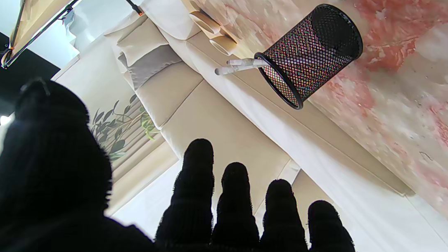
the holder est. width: 7.8 cm
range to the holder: 26.8 cm
